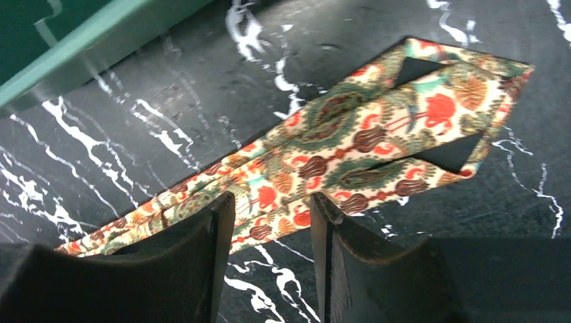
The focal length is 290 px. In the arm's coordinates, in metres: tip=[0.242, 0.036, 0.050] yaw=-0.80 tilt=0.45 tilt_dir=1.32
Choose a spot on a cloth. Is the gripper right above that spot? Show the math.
Cloth: pixel (343, 151)
Where the gripper would land: (283, 172)
Offset right in the image: about 0.034 m
Offset up in the image: about 0.017 m
Image right, in the arm's axes = (cos(yaw), sin(yaw)) = (cos(-0.80), sin(-0.80)) = (0.697, -0.717)
Image up, in the arm's axes = (-sin(yaw), cos(yaw)) = (0.717, 0.697)
Move = offset right * image right + offset up * image up = 0.034 * (0.697, -0.717) + 0.017 * (0.717, 0.697) = (0.036, -0.013) m
Goal = tip + move = (0.242, 0.036) + (0.036, -0.013) = (0.278, 0.023) m
Length of the move = sqrt(0.036^2 + (-0.013)^2) = 0.038 m
Lined up (within 0.02 m)? 0.038 >= 0.02, so no
